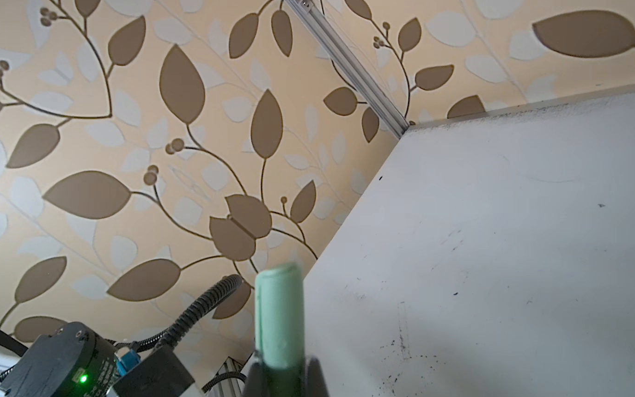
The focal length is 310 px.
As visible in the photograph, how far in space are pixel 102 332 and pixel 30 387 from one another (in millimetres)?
565

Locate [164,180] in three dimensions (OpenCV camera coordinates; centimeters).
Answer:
(-34.3, -3.9, 65.7)

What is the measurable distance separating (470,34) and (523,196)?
28.6cm

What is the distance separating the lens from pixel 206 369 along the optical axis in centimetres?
73.2

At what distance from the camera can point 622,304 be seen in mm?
329

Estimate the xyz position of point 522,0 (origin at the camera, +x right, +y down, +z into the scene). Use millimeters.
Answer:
(292, -270, 491)

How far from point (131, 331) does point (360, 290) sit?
0.51 meters

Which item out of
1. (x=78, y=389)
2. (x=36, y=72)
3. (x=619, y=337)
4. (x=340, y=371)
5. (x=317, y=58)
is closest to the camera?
(x=78, y=389)

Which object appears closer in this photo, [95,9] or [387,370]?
[387,370]

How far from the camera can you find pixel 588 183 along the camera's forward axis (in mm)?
428

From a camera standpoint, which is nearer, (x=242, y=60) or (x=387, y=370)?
(x=387, y=370)

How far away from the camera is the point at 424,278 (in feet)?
1.66

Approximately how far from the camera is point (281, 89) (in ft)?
2.51

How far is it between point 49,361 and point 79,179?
0.53 metres

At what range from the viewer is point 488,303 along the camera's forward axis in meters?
0.41

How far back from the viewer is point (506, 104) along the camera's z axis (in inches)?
25.56

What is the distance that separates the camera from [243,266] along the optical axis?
0.75 m
